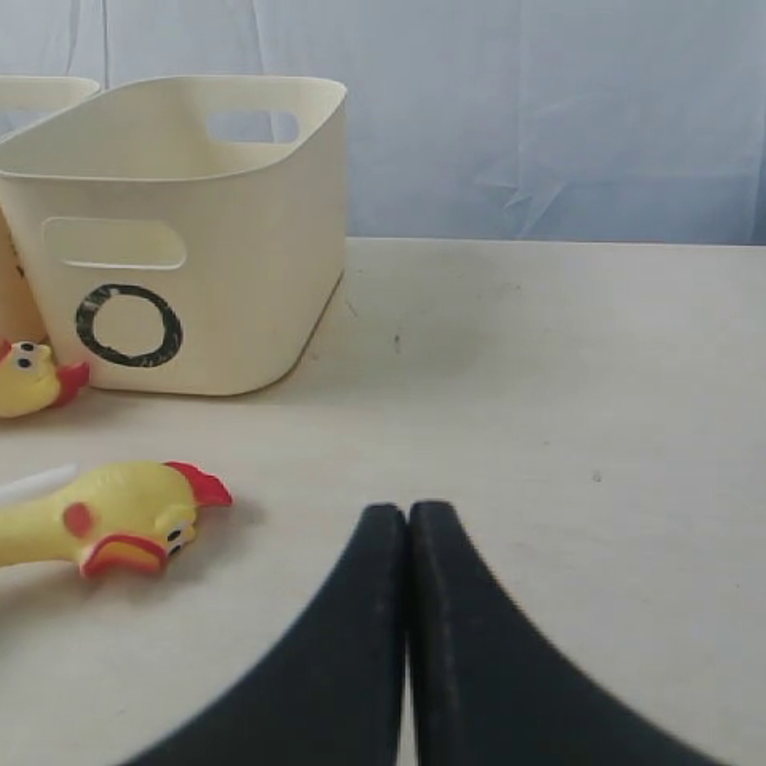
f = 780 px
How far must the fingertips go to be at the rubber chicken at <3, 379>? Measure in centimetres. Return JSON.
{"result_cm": 39.9}

